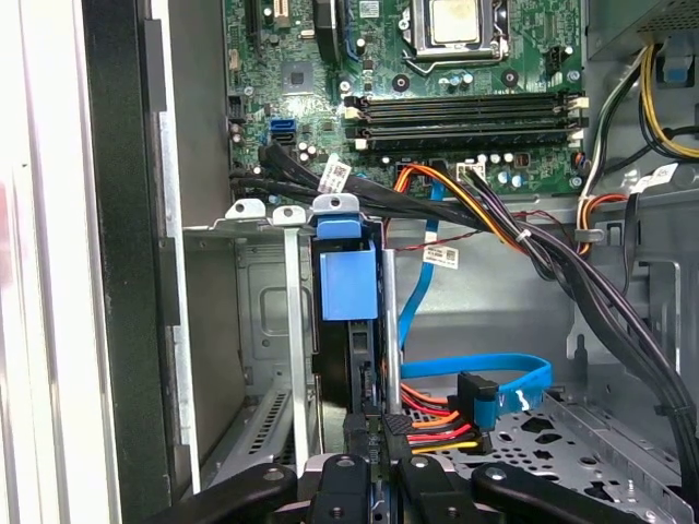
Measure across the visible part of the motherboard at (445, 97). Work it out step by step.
Real span ≈ 23.8 cm
Edges: (228, 97), (583, 97)
Span in the image = 583 − 228 = 355 px
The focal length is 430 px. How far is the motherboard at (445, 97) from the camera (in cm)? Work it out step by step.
Depth = focal length × real span ÷ span in the image = 430 × 23.8 ÷ 355 = 28.8 cm
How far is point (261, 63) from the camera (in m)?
0.298
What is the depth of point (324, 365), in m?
0.172
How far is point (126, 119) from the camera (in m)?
0.146
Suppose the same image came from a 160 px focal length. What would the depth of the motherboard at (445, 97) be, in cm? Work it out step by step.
Depth = focal length × real span ÷ span in the image = 160 × 23.8 ÷ 355 = 10.7 cm
